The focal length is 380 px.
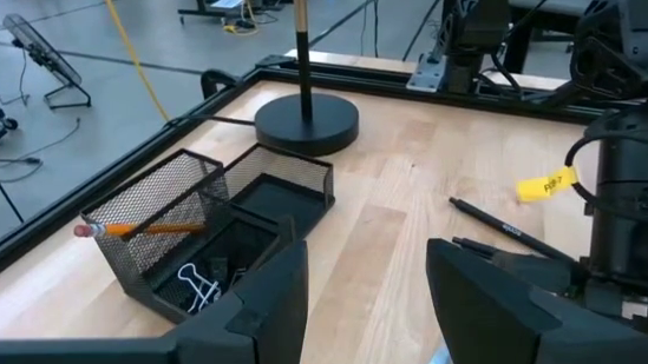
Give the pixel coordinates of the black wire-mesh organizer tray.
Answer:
[203, 235]

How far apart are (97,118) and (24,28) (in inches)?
30.42

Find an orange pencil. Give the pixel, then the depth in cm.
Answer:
(151, 227), 30.4 cm

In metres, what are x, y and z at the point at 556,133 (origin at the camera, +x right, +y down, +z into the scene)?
(0.337, -0.070, 0.545)

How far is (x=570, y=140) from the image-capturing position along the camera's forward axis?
0.527 m

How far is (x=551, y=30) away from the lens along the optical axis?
93.2 centimetres

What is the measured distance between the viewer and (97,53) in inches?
143.69

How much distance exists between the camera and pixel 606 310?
8.92 inches

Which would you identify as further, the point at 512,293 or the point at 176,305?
the point at 176,305

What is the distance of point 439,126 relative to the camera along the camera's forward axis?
1.869 ft

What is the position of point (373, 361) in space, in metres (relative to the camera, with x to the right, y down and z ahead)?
(0.038, 0.137, 0.288)

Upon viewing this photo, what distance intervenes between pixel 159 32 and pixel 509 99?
4344 mm

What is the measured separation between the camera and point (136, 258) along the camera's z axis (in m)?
0.291

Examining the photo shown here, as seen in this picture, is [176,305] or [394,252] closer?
[176,305]

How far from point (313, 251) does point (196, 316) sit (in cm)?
31.8

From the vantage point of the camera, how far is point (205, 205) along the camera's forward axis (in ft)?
1.125

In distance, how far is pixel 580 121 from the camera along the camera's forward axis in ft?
1.835

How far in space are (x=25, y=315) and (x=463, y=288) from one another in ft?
1.294

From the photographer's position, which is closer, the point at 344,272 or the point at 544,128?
the point at 344,272
